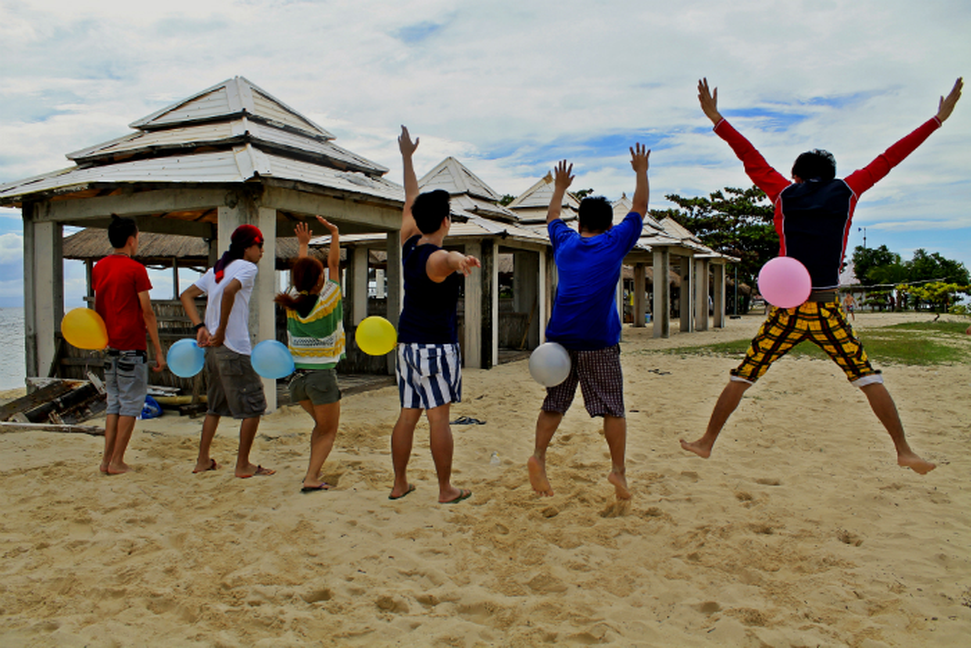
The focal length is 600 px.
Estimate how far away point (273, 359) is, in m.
4.13
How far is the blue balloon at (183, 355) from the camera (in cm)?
449.6
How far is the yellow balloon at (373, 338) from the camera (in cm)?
414.8
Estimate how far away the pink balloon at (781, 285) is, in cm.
332.6
